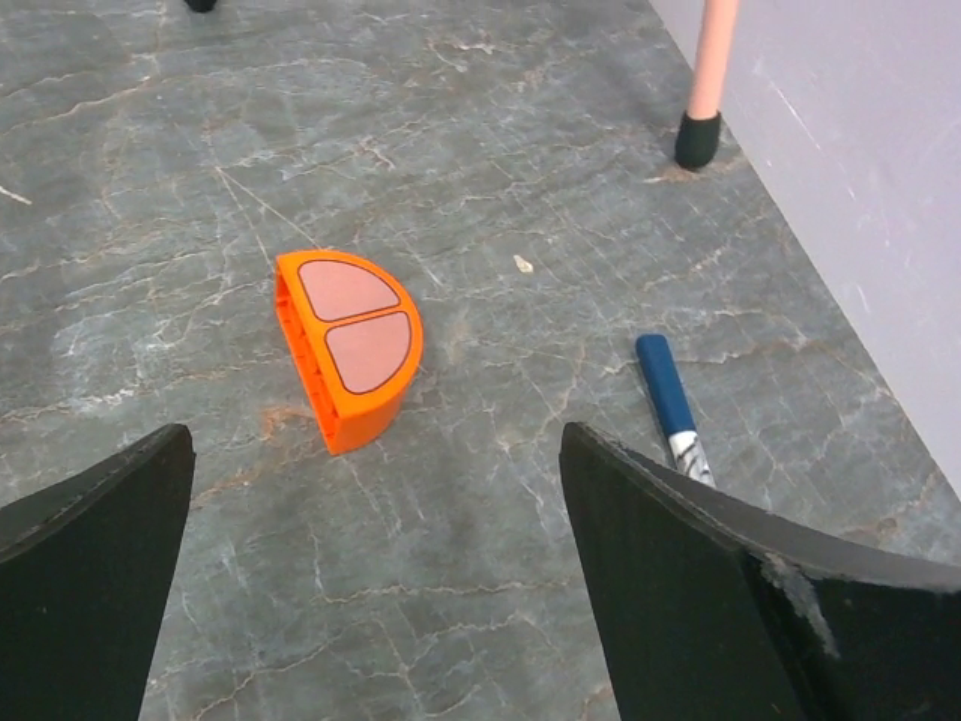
The TCP must translate sideways to align with the marker, by 11cm to the right.
The fingertips would come level with the marker after a forward move of 7cm.
